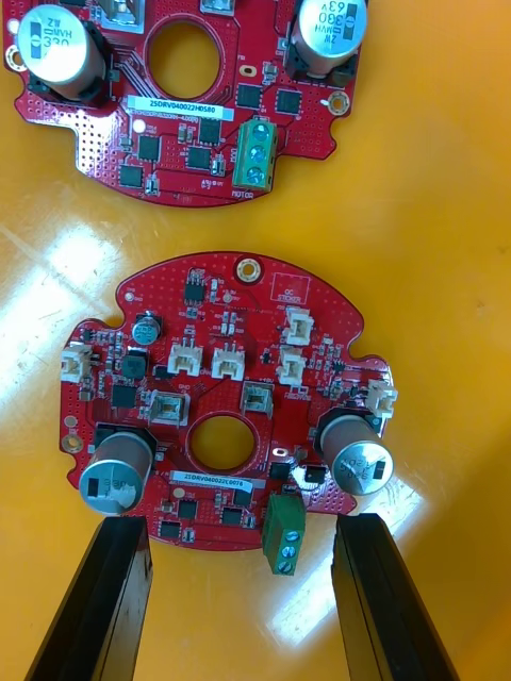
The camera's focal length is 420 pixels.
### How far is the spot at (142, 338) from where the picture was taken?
approximately 4.2 inches

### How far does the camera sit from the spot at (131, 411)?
approximately 4.6 inches

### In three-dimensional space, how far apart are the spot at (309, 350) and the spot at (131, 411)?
approximately 2.0 inches

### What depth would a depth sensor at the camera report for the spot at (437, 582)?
approximately 5.5 inches

